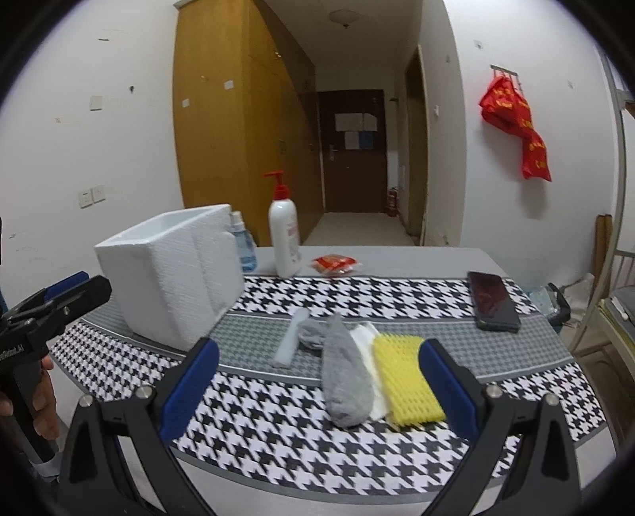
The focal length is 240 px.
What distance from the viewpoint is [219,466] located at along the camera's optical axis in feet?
0.498

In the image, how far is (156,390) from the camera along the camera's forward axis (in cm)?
6.5

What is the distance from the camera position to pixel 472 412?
5.7cm

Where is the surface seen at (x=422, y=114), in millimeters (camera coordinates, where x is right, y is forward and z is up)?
(1148, 2099, 1707)

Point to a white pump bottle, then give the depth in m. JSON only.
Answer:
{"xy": [284, 238], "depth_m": 0.430}

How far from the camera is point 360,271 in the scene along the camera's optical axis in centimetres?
47.1

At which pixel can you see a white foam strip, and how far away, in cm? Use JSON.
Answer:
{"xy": [290, 341], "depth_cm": 29.5}

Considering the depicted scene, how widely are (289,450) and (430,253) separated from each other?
1.626 feet

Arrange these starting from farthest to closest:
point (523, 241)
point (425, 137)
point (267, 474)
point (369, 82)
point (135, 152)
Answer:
1. point (369, 82)
2. point (425, 137)
3. point (523, 241)
4. point (135, 152)
5. point (267, 474)

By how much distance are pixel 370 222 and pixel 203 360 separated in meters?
3.489

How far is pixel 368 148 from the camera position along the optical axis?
11.185ft

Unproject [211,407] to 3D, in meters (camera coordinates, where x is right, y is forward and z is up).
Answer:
(-0.115, 0.214, -0.148)

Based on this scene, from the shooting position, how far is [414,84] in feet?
6.357

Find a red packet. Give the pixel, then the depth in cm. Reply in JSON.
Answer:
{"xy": [333, 264], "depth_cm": 45.5}

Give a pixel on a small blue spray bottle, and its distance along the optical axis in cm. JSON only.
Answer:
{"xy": [244, 248], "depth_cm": 49.0}

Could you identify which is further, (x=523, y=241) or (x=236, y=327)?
(x=523, y=241)

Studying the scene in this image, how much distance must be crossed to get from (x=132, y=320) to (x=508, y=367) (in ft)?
1.776

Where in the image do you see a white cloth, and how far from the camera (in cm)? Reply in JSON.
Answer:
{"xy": [367, 337], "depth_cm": 28.4}

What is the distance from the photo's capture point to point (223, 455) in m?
0.164

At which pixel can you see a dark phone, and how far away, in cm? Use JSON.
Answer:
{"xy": [492, 300], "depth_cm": 31.9}

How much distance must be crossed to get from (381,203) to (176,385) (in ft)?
13.173

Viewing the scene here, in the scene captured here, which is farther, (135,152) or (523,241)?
(523,241)

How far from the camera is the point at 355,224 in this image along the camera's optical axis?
10.914 ft
